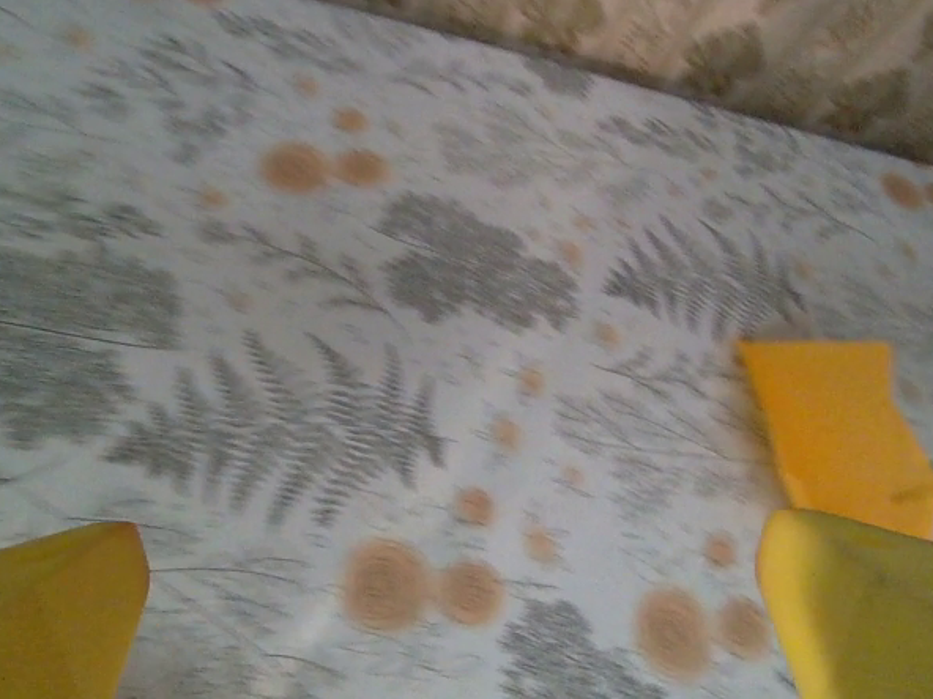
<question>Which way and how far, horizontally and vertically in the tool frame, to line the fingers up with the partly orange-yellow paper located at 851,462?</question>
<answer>right 23.0 centimetres, down 14.8 centimetres</answer>
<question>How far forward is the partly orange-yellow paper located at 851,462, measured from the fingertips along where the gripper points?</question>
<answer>20.5 centimetres</answer>
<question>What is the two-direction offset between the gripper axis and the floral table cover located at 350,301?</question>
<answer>left 5.2 centimetres, down 6.7 centimetres</answer>
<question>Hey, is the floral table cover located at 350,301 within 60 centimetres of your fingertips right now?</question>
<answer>yes</answer>
